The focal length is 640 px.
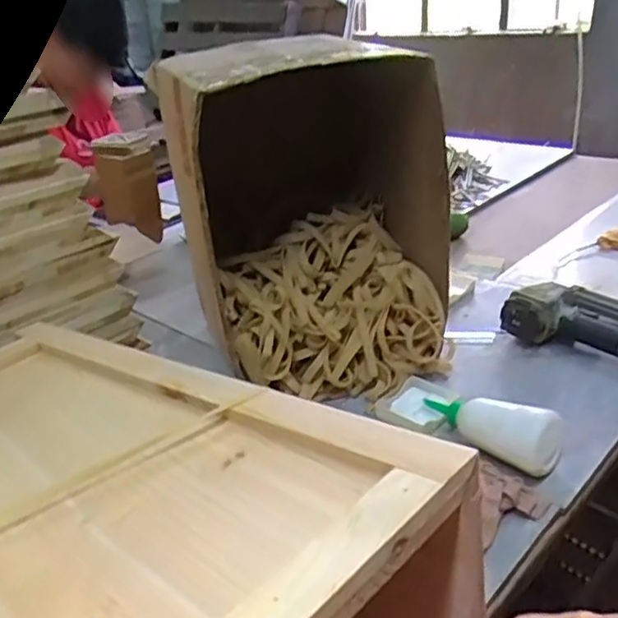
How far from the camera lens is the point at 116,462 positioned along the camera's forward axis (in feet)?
1.226

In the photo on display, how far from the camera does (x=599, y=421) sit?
2.305ft

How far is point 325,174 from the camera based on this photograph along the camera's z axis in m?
0.875

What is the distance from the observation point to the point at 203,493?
0.331 meters

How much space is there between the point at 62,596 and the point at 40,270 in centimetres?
45.2

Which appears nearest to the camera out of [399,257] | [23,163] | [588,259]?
[23,163]

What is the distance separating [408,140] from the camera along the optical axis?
0.717 metres

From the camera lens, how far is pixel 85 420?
43.0 cm

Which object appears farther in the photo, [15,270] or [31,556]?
[15,270]

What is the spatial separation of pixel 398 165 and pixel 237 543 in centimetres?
56.7

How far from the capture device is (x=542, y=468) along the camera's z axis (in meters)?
0.627

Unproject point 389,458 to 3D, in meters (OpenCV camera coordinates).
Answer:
(0.039, 0.073, 0.315)

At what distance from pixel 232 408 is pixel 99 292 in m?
0.385

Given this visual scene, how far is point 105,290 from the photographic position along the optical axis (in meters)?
0.713

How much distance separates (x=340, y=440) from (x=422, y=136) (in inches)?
17.63

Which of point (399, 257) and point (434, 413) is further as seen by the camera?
point (399, 257)

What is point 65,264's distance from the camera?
681mm

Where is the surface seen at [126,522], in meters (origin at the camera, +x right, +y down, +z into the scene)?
(-0.091, 0.106, 0.321)

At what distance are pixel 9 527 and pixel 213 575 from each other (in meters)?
0.130

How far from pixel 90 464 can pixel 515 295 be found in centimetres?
61.4

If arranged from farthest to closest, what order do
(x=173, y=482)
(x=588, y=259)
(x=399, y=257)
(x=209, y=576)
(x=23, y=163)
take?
1. (x=588, y=259)
2. (x=399, y=257)
3. (x=23, y=163)
4. (x=173, y=482)
5. (x=209, y=576)

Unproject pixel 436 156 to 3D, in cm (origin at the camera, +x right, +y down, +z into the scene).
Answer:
(13.9, -16.5, 69.9)

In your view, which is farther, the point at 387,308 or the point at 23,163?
the point at 387,308
